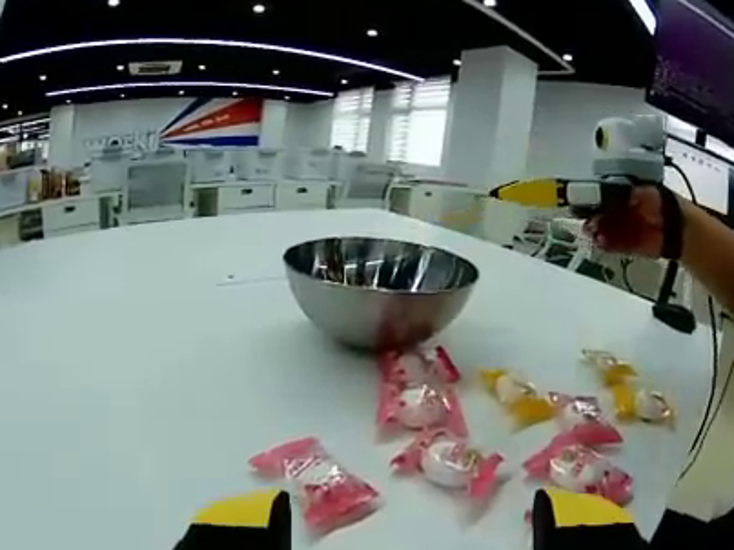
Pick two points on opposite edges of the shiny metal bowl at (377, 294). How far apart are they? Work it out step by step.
True size ≈ 15.5 cm
Edges: (294, 293), (468, 293)
Size in pixels = 468 − 294 = 174 px
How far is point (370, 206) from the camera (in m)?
2.922
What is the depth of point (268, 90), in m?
5.820
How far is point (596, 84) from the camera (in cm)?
406.6
